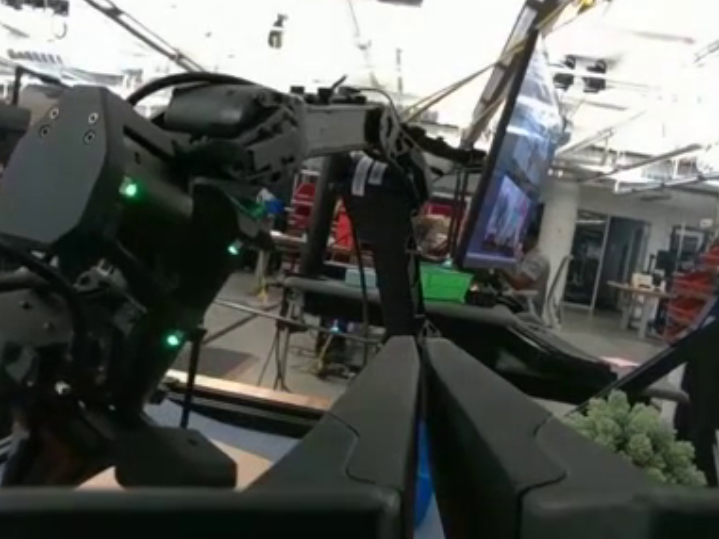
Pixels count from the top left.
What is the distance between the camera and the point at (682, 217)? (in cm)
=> Depth: 470.4 cm.
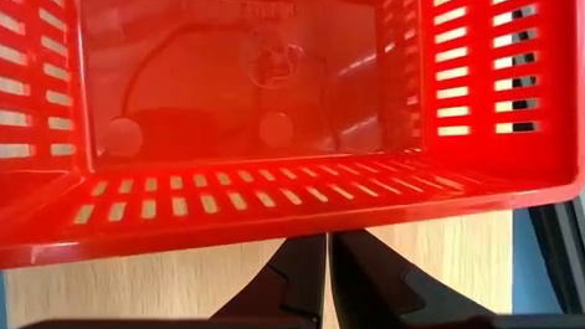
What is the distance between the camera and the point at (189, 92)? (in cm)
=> Depth: 15.0 cm.
